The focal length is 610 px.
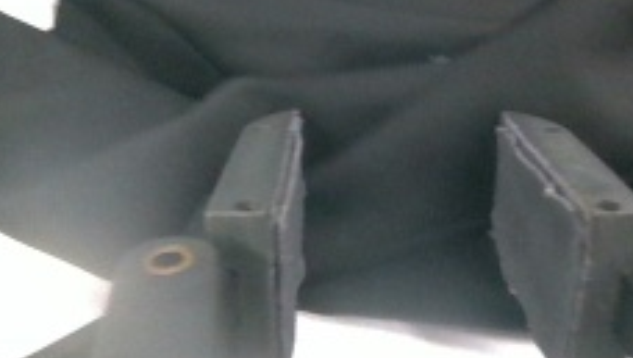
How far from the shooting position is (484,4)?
13.1cm

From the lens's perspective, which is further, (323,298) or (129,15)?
(129,15)

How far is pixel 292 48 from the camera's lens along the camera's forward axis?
0.130m

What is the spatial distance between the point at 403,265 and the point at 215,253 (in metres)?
0.051

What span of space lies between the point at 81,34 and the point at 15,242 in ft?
0.187

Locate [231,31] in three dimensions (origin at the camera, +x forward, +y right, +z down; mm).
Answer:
(134, -19, -33)

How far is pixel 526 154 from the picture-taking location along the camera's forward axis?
8.8 cm

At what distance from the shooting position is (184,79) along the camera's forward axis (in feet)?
0.474

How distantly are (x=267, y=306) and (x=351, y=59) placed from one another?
0.069 meters

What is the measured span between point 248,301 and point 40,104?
0.289ft

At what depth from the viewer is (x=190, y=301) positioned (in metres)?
0.065

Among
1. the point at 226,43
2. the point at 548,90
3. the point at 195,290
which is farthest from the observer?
the point at 226,43

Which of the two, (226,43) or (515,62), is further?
(226,43)

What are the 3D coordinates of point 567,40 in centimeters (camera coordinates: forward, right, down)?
(10.3, 4.4, -2.5)

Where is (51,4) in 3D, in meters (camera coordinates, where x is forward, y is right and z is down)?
(0.181, -0.080, -0.053)

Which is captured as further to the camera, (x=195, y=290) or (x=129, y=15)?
(x=129, y=15)

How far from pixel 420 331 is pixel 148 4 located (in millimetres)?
96

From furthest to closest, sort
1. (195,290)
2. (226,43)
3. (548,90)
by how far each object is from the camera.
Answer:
(226,43), (548,90), (195,290)

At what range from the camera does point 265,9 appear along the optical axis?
0.134m

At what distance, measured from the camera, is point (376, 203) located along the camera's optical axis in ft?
0.362

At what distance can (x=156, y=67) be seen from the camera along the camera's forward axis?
0.149m

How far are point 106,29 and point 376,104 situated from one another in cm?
8.1

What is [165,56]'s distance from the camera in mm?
146
